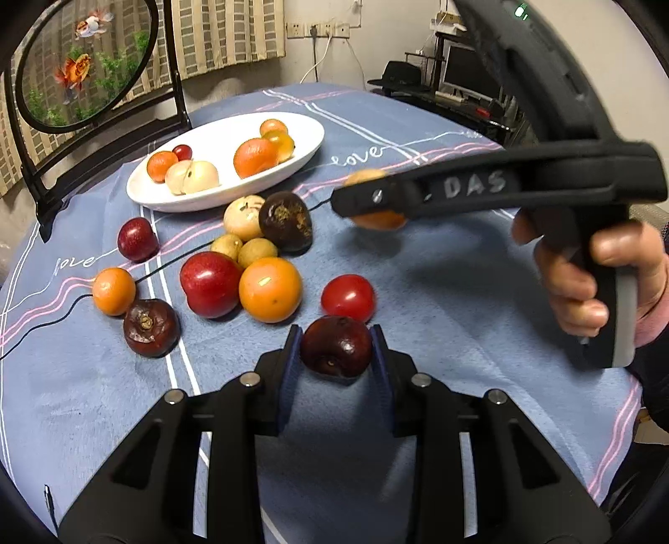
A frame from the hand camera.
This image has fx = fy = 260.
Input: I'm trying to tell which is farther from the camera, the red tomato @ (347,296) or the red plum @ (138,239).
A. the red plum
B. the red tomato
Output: A
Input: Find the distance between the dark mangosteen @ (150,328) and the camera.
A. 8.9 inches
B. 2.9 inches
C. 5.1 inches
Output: C
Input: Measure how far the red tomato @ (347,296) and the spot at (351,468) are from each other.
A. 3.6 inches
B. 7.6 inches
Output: A
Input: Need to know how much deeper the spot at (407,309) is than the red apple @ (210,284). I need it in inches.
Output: 0.8 inches
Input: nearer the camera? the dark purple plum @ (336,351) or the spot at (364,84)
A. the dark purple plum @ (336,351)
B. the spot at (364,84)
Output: A
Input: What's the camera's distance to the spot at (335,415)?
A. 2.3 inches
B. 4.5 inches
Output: B
